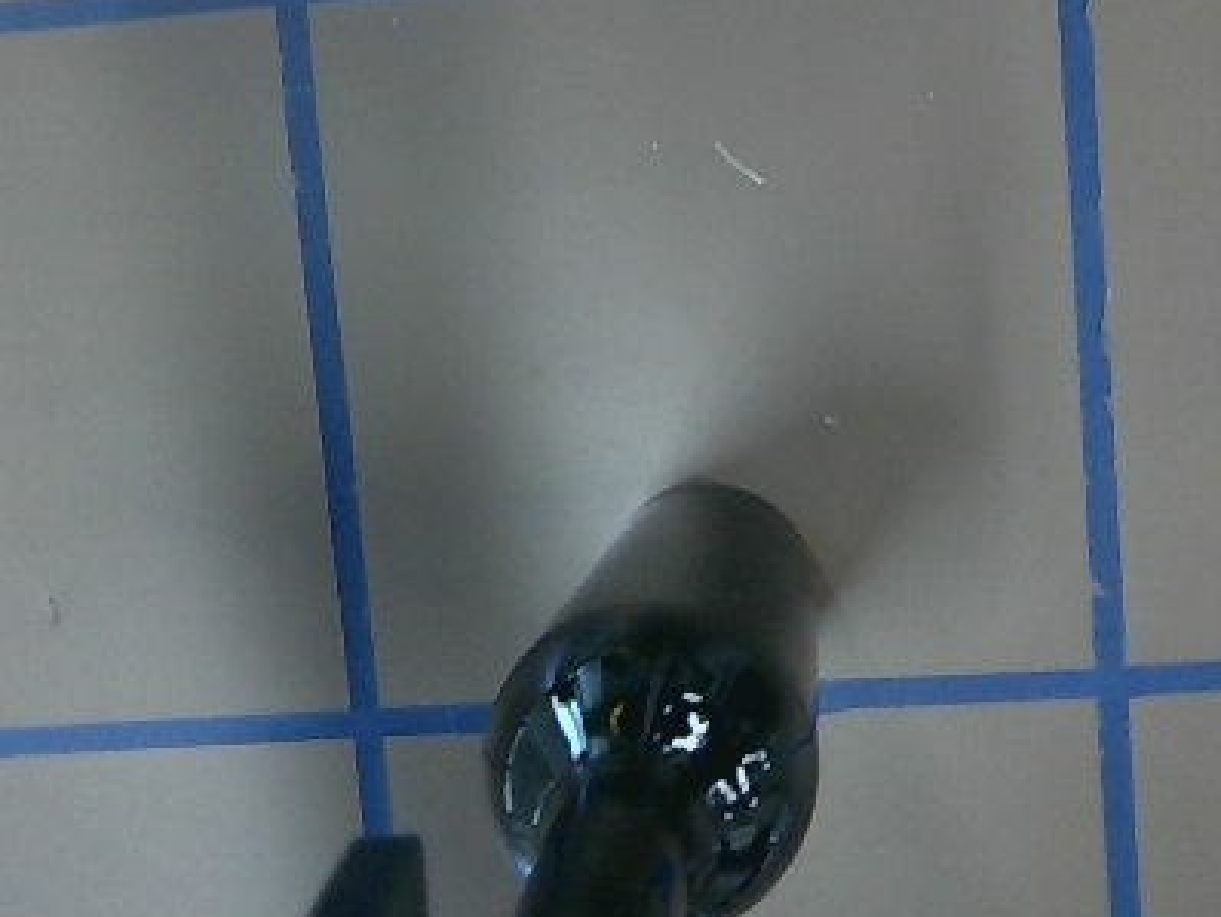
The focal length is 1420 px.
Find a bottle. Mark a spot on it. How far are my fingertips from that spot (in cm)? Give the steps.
Where the fingertips would meet: at (850, 861), depth: about 16.0 cm
Bottle: at (651, 749), depth: about 27.9 cm
Forward = object depth - fingertip depth = 27.9 - 16.0 = 11.9 cm
Right of the fingertips: about -3.1 cm
Down from the fingertips: about 2.3 cm
Total distance = sqrt(forward^2 + right^2 + down^2) = sqrt(11.9^2 + (-3.1)^2 + 2.3^2) = 12.5 cm
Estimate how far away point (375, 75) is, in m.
0.44
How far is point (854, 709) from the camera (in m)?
0.45
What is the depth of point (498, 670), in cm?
46.0
